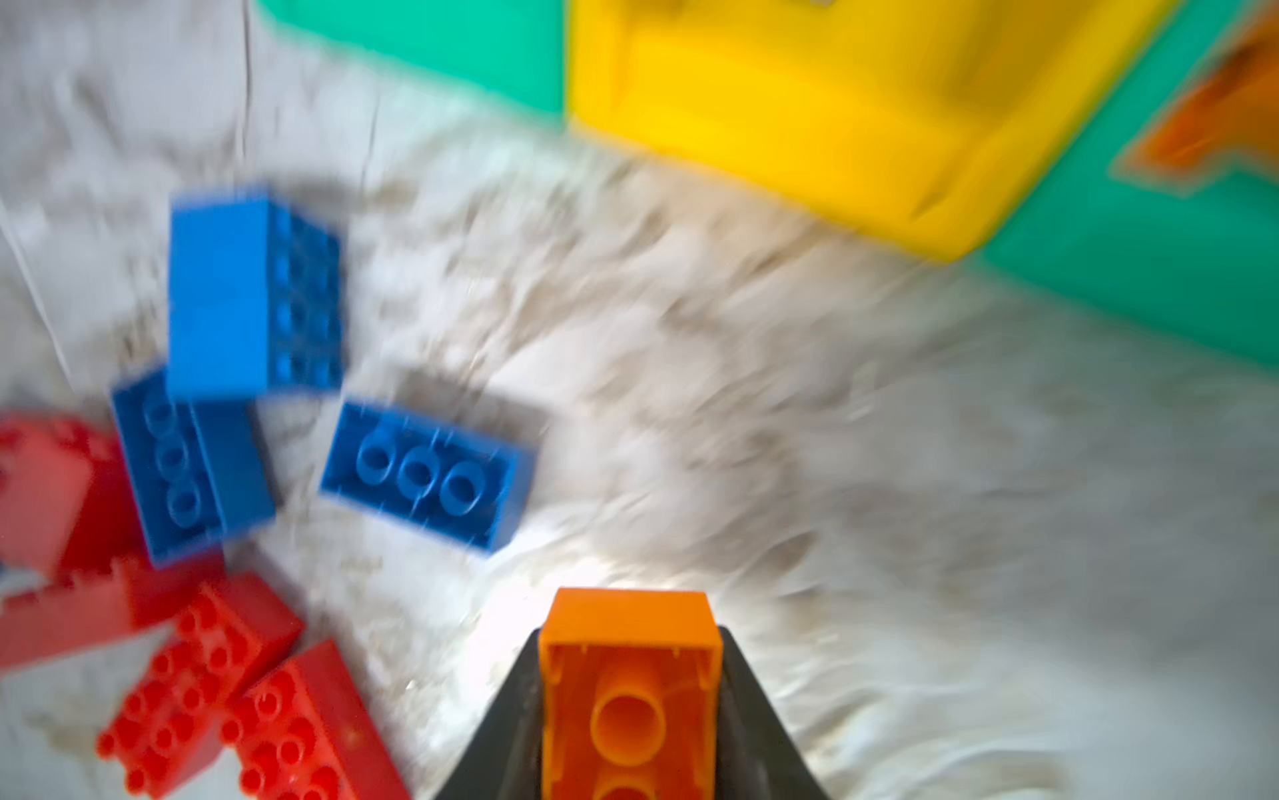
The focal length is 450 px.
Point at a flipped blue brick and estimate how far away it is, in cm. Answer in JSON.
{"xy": [255, 279], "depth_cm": 15.4}
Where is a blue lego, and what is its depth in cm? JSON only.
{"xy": [433, 473], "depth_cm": 15.2}
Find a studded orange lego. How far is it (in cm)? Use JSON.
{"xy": [628, 648], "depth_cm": 7.7}
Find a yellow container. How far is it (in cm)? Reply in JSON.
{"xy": [899, 112], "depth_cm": 10.9}
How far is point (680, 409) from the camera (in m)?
0.158
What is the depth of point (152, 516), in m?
0.162
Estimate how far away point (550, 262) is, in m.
0.169
